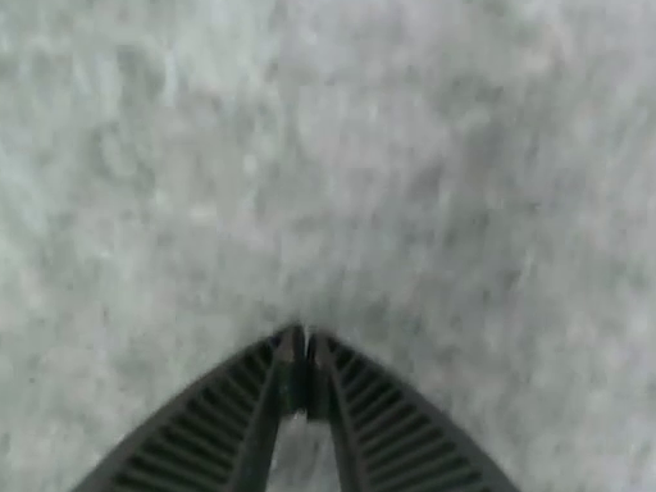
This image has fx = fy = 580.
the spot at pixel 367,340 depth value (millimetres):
140
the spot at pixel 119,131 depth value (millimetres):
137
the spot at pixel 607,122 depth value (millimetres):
158
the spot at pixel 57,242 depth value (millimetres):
132
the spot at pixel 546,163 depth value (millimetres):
153
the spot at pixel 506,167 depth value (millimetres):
151
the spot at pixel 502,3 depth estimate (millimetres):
156
